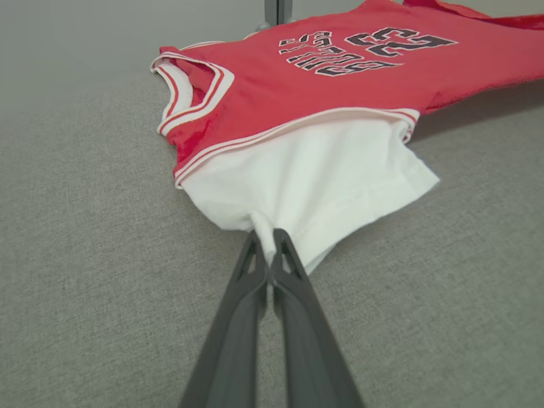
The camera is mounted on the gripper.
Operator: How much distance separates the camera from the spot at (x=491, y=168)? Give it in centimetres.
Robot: Approximately 19.9 cm.
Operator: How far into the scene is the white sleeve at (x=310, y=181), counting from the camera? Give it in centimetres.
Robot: It's about 16.0 cm away.
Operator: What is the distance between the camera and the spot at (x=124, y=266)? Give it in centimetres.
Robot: Its depth is about 17.1 cm.
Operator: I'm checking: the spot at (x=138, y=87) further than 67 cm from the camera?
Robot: no
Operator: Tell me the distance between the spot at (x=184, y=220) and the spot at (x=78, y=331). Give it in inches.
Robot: Best guess: 3.4 in.
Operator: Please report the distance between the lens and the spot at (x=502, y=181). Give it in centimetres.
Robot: Its depth is about 19.3 cm.
